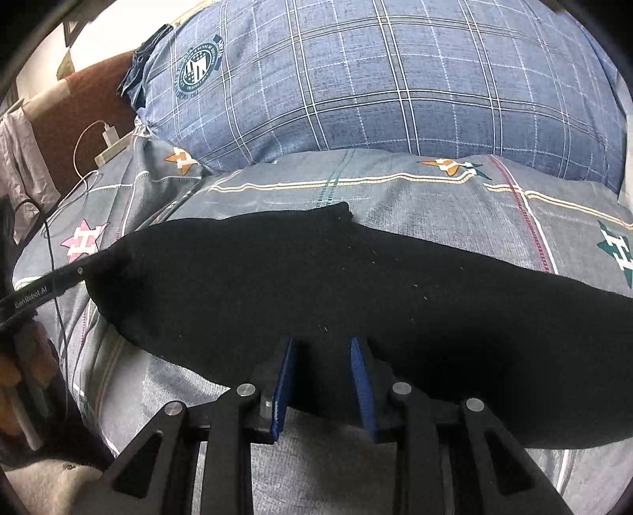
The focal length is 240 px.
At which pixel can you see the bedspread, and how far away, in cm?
(395,189), 23.3 cm

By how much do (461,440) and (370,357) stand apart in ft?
0.170

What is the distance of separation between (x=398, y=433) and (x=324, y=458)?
6.2 cm

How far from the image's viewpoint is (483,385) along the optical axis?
0.092m

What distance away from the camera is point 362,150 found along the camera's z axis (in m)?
0.348

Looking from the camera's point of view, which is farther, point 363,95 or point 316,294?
point 363,95

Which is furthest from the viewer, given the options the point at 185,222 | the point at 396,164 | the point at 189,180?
the point at 189,180

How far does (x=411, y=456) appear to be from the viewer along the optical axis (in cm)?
4.8

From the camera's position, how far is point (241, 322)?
14.6 cm

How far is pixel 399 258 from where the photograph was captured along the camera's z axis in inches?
5.63

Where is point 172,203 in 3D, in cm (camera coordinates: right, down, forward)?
(-27.6, -14.4, 38.6)

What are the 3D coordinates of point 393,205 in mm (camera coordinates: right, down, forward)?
(70, -70, 214)

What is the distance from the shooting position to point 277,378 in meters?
0.085

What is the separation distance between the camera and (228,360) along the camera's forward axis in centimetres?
13.6

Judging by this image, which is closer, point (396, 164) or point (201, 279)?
point (201, 279)

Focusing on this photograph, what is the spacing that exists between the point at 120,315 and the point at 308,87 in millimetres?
427

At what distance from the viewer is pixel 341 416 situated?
0.107 meters

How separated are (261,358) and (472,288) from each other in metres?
0.126
